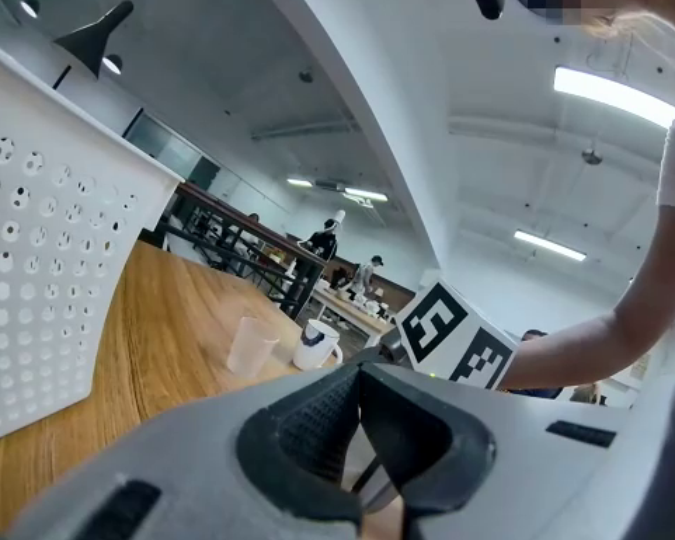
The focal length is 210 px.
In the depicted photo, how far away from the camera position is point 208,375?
0.842 feet

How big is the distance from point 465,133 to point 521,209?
1.857m

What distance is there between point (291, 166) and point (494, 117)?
557.9cm

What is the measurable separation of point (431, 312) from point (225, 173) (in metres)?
7.158

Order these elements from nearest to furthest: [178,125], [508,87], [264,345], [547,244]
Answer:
[264,345], [508,87], [547,244], [178,125]

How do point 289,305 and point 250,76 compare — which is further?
point 250,76

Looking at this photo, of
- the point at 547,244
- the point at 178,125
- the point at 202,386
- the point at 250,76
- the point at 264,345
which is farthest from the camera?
the point at 178,125

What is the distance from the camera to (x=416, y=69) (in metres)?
1.475

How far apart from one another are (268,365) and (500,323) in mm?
4631

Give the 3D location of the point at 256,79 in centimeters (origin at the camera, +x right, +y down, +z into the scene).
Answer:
(-165.3, -365.8, 309.9)

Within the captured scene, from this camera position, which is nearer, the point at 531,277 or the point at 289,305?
the point at 289,305

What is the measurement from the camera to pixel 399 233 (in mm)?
5313

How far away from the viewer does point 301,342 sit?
16.38 inches

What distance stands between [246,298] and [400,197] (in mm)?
2278

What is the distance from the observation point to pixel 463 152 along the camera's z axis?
2.585m

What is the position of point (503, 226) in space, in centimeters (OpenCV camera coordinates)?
(329.7, -85.6, 344.8)

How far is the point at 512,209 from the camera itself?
299.3 cm

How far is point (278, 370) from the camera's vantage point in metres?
0.372

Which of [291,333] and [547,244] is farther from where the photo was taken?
[547,244]

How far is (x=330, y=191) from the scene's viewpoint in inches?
237.11

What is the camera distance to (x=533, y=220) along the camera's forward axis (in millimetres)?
2808

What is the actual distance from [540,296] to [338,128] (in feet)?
17.012

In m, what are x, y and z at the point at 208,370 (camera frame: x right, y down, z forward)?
(-0.185, 0.144, 0.265)
